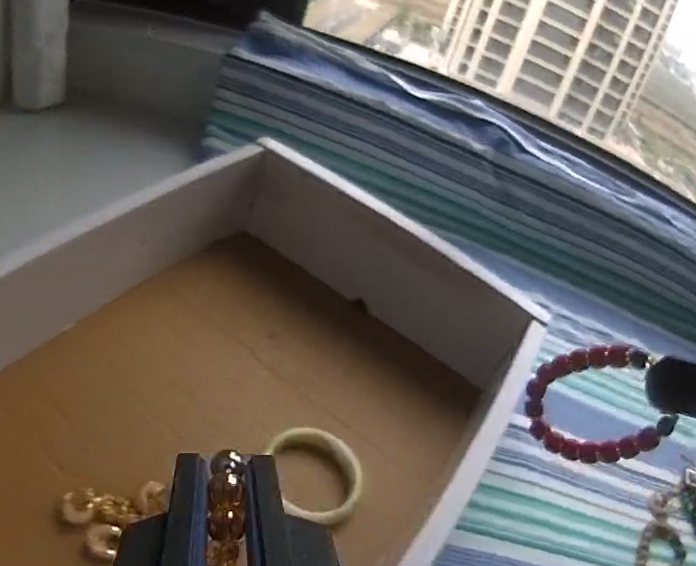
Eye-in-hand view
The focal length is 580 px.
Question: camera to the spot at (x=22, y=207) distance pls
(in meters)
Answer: I'd say 0.510 m.

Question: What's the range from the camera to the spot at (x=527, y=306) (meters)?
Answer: That's 0.471 m.

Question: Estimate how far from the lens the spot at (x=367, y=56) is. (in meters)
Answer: About 0.758 m.

